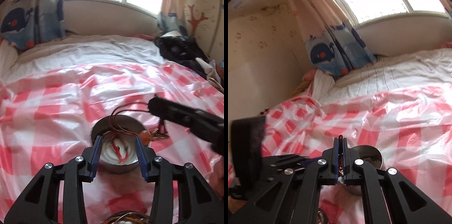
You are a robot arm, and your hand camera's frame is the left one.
Estimate the camera's range to pixel (x=120, y=161). (in meters)
~0.172 m

In this image, is the steel bowl at (x=118, y=142) over 0.33 m away from the camera?
no

Find the depth of pixel (x=72, y=37). (in meters)
~0.648 m

Pixel (x=81, y=56) vs pixel (x=52, y=125): is the first one nearer the camera?
no

How far off is pixel (x=148, y=99) from whoever took this picture, in meters?
~0.281 m

How far away from the viewer does pixel (x=86, y=132) sit, in meters?
~0.200 m

